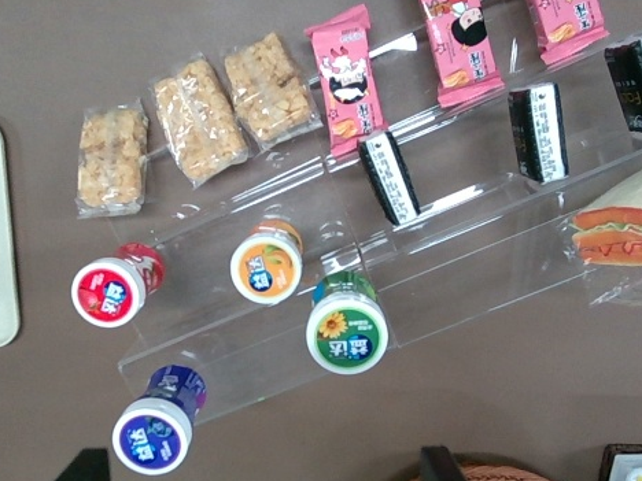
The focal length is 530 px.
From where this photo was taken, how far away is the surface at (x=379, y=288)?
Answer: 0.586 metres
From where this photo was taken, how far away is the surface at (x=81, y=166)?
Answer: 0.520 metres
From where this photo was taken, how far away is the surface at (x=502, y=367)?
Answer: 0.601 metres
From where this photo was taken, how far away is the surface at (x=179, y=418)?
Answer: 0.372 metres
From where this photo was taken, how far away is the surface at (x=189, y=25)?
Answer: 0.535 metres
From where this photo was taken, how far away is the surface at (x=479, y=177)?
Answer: 0.560 metres
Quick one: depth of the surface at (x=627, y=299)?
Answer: 0.390 metres
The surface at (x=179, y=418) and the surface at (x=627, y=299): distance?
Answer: 0.339 metres
